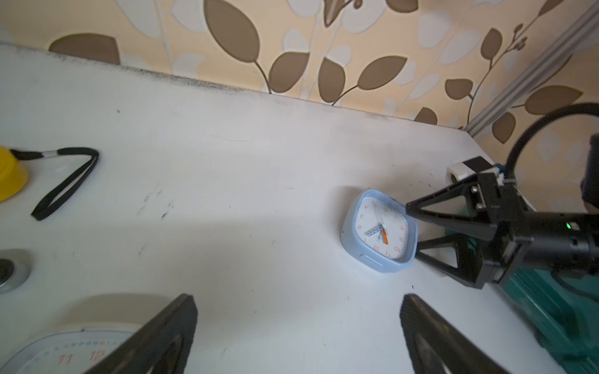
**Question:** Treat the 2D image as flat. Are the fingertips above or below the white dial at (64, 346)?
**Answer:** The fingertips appear above the white dial at (64, 346) in the 2D image.

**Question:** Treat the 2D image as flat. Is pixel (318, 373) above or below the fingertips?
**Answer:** In the 2D image, pixel (318, 373) is below the fingertips.

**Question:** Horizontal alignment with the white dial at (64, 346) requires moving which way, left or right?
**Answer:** Should be left.

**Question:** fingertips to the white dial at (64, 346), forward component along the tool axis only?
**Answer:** Around 1.7 centimetres to go.

